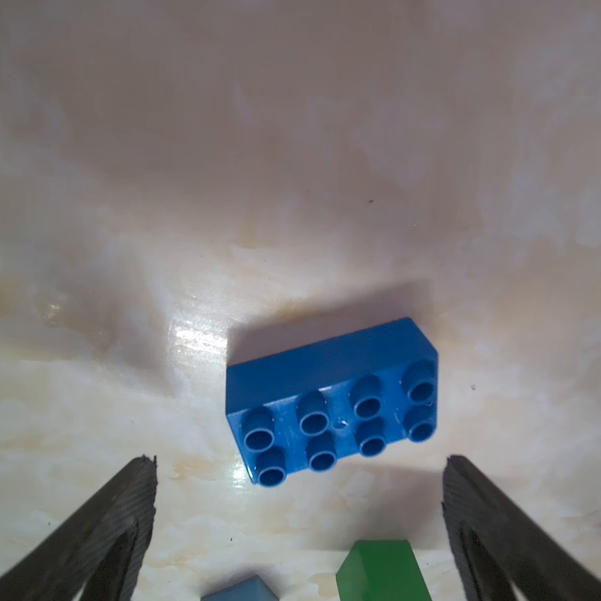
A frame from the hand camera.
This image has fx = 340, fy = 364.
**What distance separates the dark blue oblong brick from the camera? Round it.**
The depth is 4 inches.

